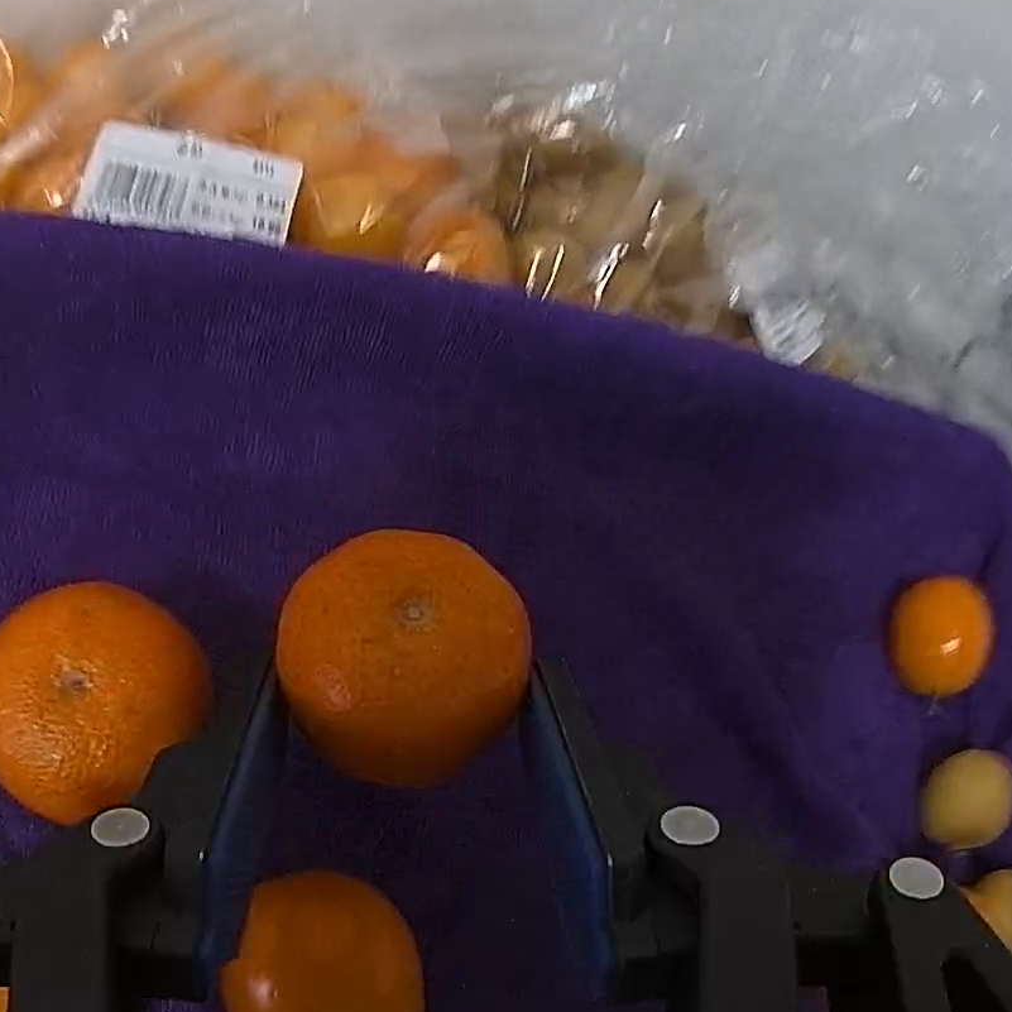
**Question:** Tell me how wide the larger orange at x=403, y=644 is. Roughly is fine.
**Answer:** approximately 36 mm

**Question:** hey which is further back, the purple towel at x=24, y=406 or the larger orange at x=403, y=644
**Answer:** the purple towel

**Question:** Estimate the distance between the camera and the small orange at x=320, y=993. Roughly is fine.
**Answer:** approximately 93 mm

